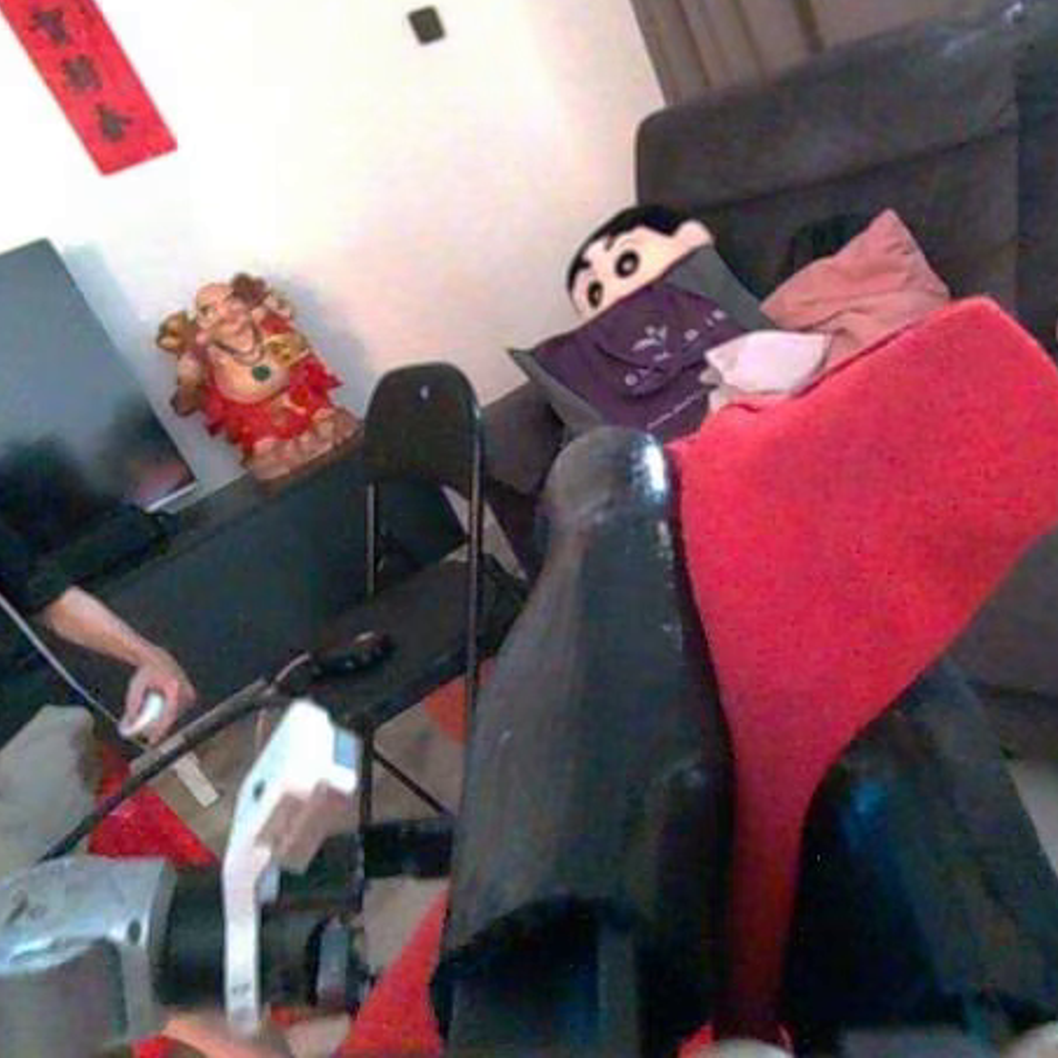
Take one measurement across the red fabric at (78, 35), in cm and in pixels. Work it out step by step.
Actual span ≈ 12.9 cm
Endpoints: (33, 64), (105, 19)
Span in the image = √((105 − 33)² + (64 − 19)²) = 85 px
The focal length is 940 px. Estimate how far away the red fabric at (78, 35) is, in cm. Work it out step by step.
Depth = focal length × actual span / span in the image = 940 × 12.9 / 85 = 142.7 cm
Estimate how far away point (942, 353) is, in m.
0.061
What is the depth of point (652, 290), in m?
1.227
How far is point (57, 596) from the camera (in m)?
1.085
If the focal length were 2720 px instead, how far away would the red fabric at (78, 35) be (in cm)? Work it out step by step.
Depth = focal length × actual span / span in the image = 2720 × 12.9 / 85 = 412.8 cm
